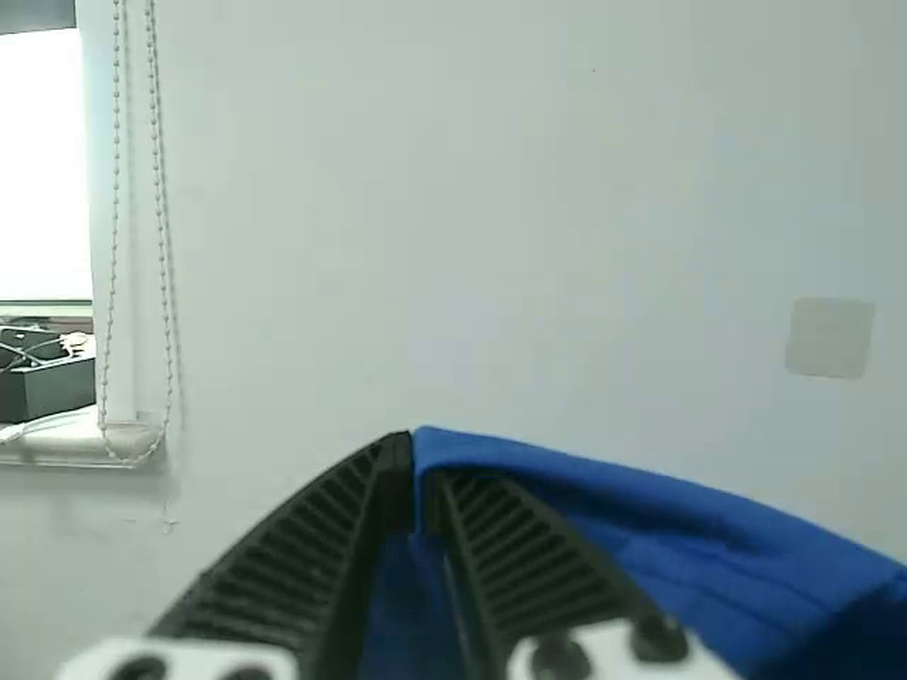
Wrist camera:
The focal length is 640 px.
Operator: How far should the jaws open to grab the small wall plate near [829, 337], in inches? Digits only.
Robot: 2.4
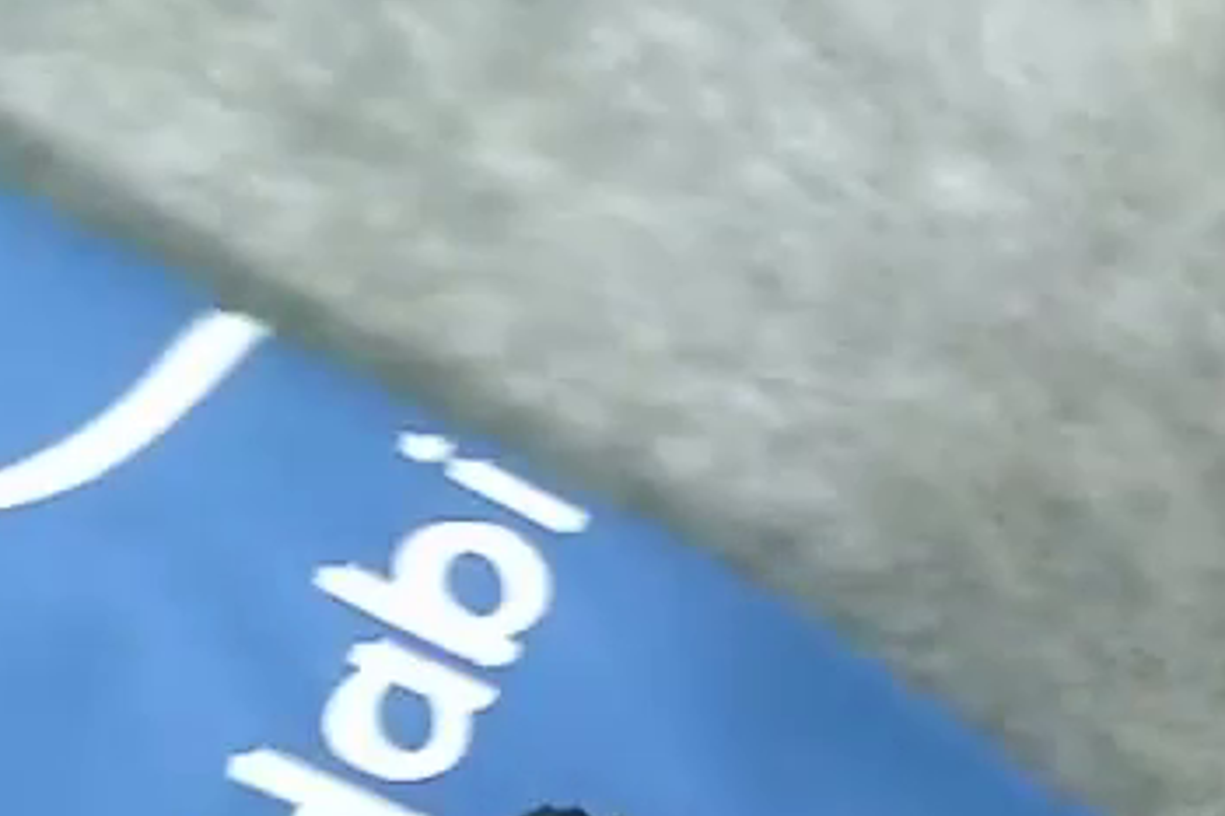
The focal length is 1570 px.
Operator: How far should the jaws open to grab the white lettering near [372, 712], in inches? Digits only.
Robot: 0.6
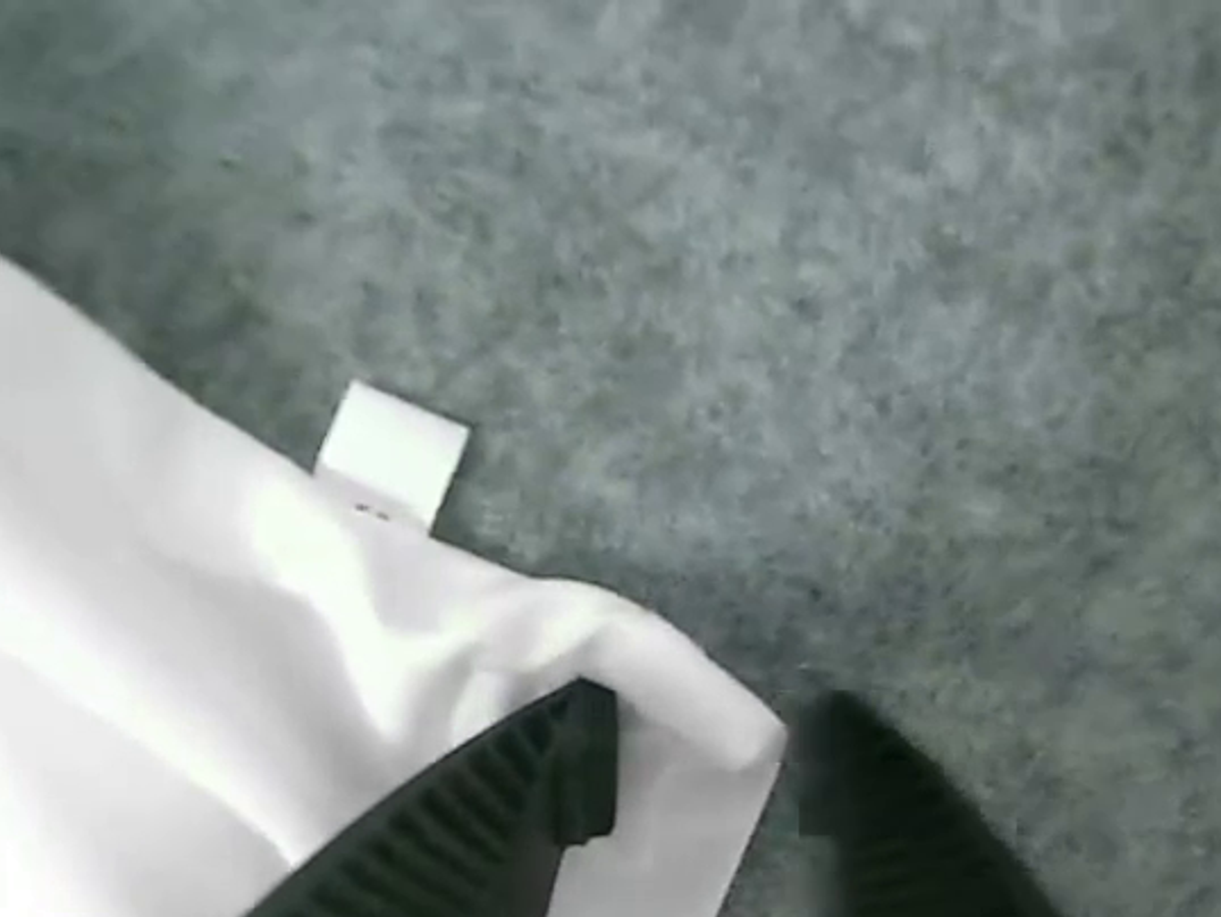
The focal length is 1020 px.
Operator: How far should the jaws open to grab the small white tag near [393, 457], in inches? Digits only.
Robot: 0.6
